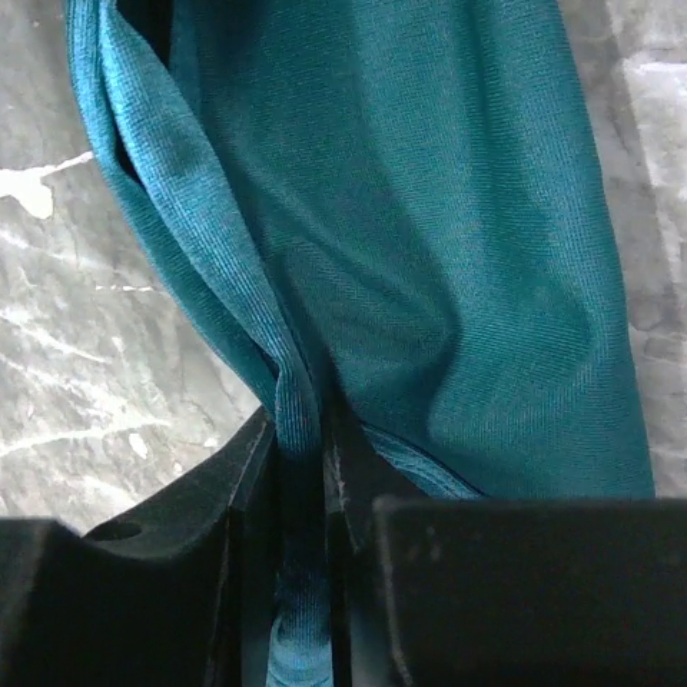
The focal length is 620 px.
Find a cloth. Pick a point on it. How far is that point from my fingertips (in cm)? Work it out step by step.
Where the fingertips would meet: at (304, 418), depth: about 14.9 cm
Cloth: at (345, 149), depth: about 12.7 cm
Forward = object depth - fingertip depth = 12.7 - 14.9 = -2.2 cm
Right of the fingertips: about 0.9 cm
Down from the fingertips: about -5.8 cm
Total distance = sqrt(forward^2 + right^2 + down^2) = sqrt((-2.2)^2 + 0.9^2 + (-5.8)^2) = 6.3 cm
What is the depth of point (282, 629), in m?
0.12
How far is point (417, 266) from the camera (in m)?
0.13
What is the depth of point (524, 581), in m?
0.03
